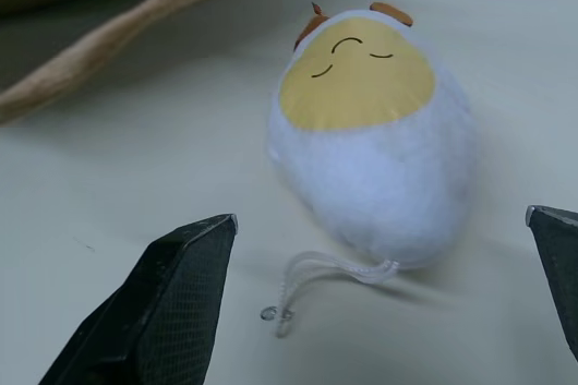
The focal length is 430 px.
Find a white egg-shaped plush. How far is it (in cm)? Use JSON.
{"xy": [370, 135], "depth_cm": 11.5}
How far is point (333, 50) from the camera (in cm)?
13.8
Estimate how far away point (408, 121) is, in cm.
11.6
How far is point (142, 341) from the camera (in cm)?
5.9
